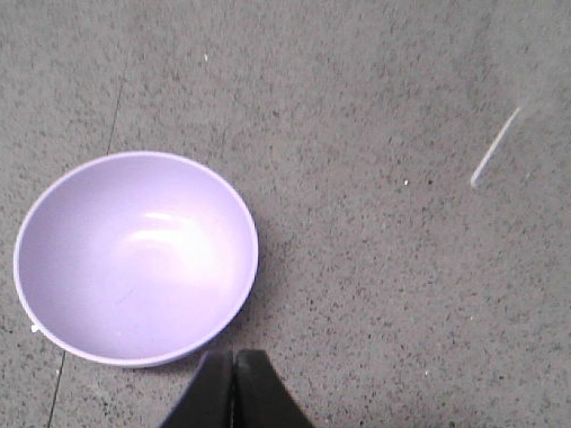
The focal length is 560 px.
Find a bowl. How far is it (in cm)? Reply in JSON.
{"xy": [137, 250], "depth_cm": 35.9}
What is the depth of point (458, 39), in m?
0.48
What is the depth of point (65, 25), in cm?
47.9
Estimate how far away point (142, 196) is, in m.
0.35
